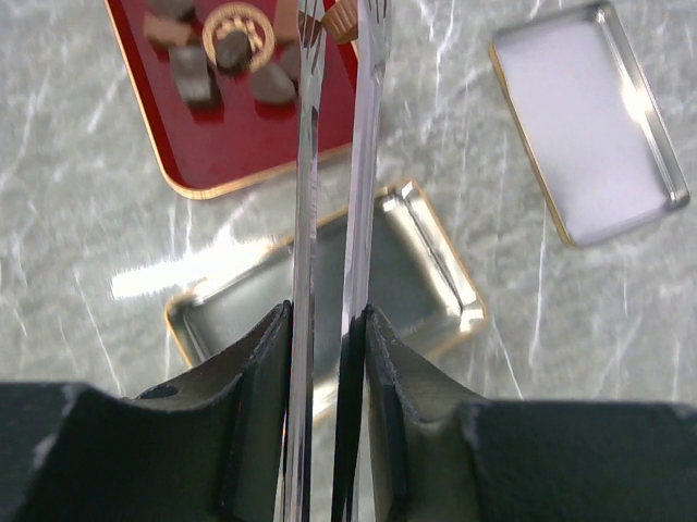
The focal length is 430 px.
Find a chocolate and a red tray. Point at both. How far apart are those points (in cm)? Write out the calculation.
Chocolate: at (272, 87), depth ≈ 31.6 cm
Red tray: at (214, 152), depth ≈ 32.8 cm
Gap in the image plane ≈ 6.6 cm
Depth gap = 32.8 − 31.6 = 1.2 cm
Total distance = √(gap in the image plane² + depth gap²) = √(6.6² + 1.2²) = 6.7 cm
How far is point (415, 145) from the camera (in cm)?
34.7
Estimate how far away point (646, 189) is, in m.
0.362
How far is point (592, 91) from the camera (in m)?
0.365
